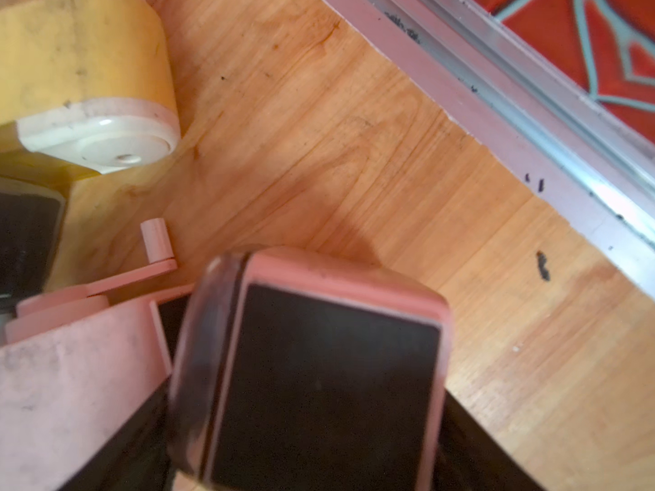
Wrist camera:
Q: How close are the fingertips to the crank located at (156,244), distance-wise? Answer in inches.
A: 4.0 inches
